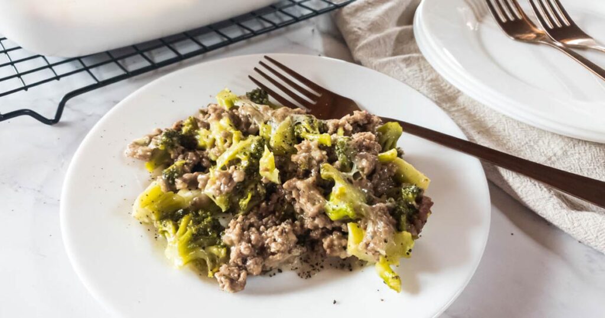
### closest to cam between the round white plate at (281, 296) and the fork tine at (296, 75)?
round white plate

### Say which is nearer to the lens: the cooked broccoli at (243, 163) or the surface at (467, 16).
cooked broccoli at (243, 163)

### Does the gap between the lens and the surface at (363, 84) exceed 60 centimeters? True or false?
False.

